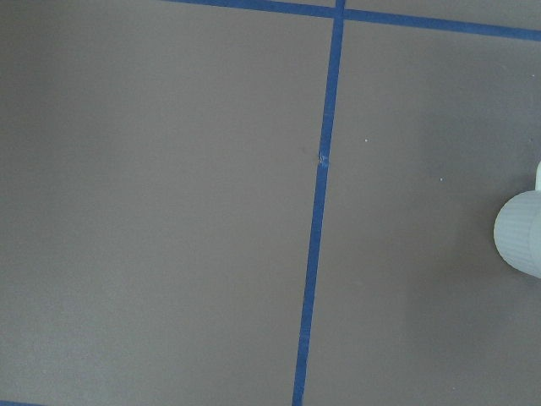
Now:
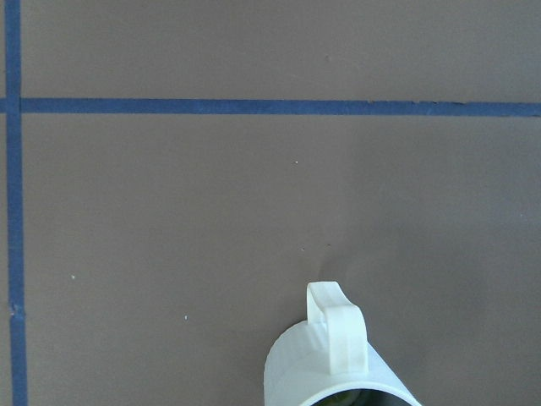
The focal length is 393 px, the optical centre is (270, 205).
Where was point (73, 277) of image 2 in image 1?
[365, 140]
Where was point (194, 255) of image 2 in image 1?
[452, 134]
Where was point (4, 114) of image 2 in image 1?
[332, 19]
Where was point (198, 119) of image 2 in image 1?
[466, 37]
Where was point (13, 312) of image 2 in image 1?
[321, 160]
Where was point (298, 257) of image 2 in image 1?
[526, 145]
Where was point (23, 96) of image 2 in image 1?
[345, 7]
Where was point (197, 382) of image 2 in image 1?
[443, 228]
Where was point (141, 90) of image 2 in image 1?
[429, 12]
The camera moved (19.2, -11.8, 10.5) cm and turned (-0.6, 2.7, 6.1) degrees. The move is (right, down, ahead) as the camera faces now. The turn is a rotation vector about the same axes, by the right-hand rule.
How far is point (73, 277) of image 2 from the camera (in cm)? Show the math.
In image 1: (365, 140)
Lens distortion: small
With the camera's turn undone = (365, 140) rotated by (0.6, -2.7, -6.1) degrees = (338, 128)
Parallax in x = 338 - 73 = 265 px
Pixels from centre = 338 - 270 = 68 px
Depth = (focal length * move right - pixels from centre * move ahead) / parallax = (393 * 19.2 - 68 * 10.5) / 265 = (7545.6 - 714) / 265 = 6831.6 / 265 = 25.8 cm
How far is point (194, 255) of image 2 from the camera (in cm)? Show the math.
In image 1: (452, 134)
Lens distortion: small
With the camera's turn undone = (452, 134) rotated by (0.6, -2.7, -6.1) degrees = (422, 114)
Parallax in x = 422 - 194 = 228 px
Pixels from centre = 422 - 270 = 152 px
Depth = (focal length * move right - pixels from centre * move ahead) / parallax = (393 * 19.2 - 152 * 10.5) / 228 = (7545.6 - 1596) / 228 = 5949.6 / 228 = 26.1 cm
